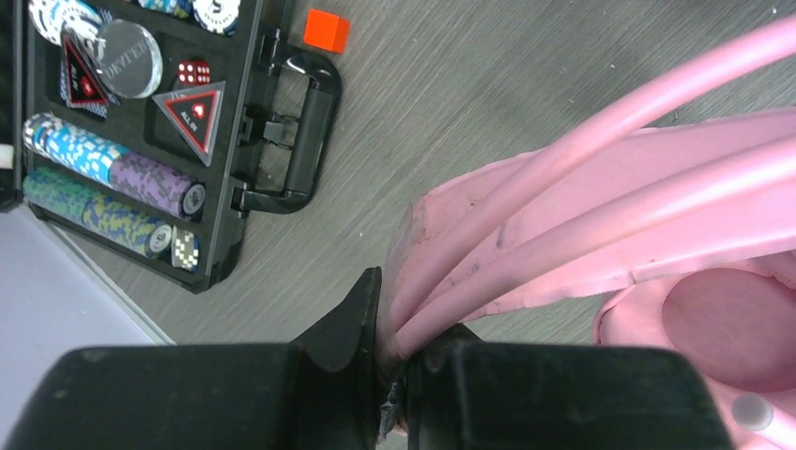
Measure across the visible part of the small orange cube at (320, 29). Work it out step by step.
Physical size ≈ 3.1 cm
Edge pixels: (306, 26), (346, 36)
Size in pixels = sqrt((346 - 306)^2 + (36 - 26)^2) = 41 px
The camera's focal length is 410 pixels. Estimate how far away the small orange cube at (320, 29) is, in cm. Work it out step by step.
Distance from the camera = focal length * physical size / size in pixels = 410 * 3.1 / 41 = 31.0 cm
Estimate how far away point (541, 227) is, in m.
0.08
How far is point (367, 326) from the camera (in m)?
0.09
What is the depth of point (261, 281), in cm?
41.4
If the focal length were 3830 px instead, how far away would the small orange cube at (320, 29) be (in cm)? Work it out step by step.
Distance from the camera = focal length * physical size / size in pixels = 3830 * 3.1 / 41 = 289.6 cm
